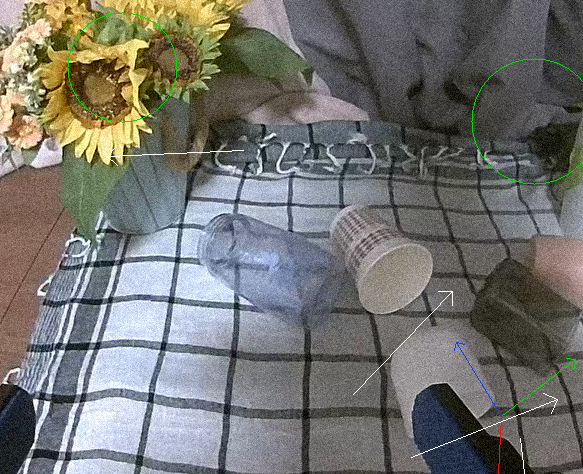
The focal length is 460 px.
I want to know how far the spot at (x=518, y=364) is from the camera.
14.5in.
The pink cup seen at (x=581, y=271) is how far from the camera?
15.0in.
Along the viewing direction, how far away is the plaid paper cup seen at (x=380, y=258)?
14.8in.
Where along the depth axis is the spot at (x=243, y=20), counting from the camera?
19.0in.
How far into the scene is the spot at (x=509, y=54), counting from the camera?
18.1in.
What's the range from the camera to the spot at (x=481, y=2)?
17.9in.
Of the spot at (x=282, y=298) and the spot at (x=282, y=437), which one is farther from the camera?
The spot at (x=282, y=298).
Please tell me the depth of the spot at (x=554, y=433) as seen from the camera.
12.3in.
